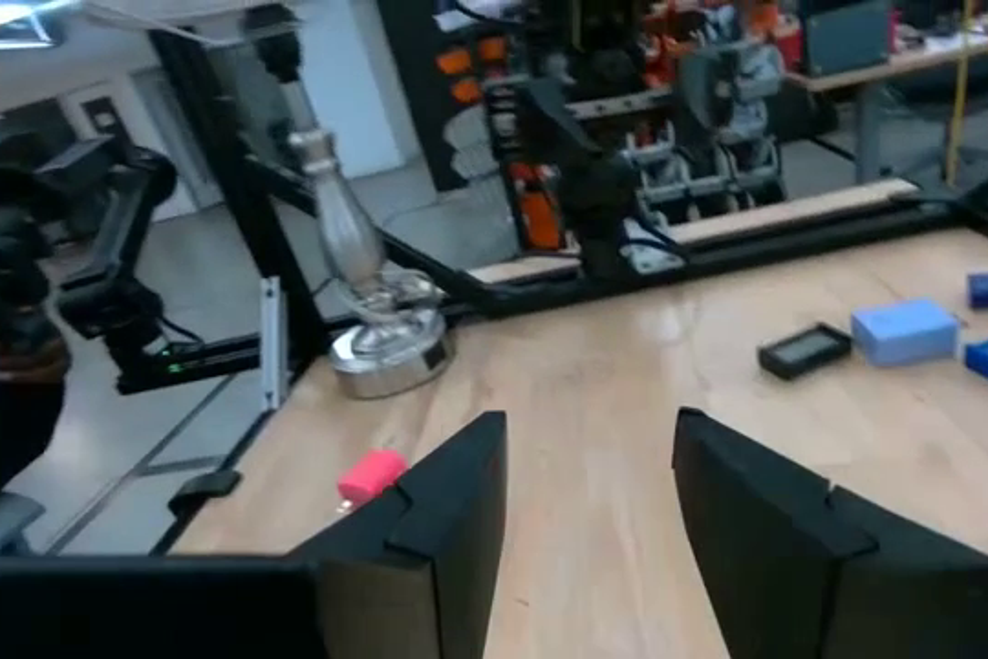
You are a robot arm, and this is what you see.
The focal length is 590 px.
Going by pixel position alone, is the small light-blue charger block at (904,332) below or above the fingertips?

Above.

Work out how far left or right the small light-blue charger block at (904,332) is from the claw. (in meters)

Right 0.245m.

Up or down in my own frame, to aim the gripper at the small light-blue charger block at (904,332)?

Down.

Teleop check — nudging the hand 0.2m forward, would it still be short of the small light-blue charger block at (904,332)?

Yes.

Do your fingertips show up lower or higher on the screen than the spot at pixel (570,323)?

Lower.

